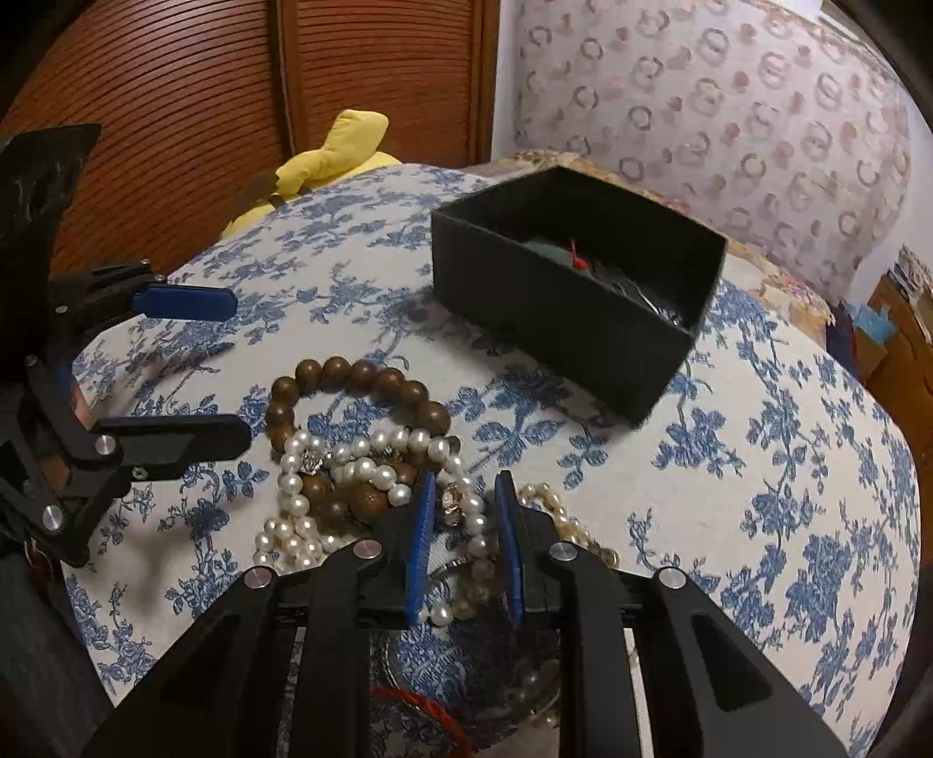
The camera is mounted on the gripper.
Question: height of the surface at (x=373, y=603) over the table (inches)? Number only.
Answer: 2.0

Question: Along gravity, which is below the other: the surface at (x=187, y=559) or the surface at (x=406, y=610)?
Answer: surface at (x=187, y=559)

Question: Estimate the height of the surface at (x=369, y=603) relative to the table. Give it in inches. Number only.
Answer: 2.0

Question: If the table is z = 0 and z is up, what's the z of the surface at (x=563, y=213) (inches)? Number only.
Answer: 1.0

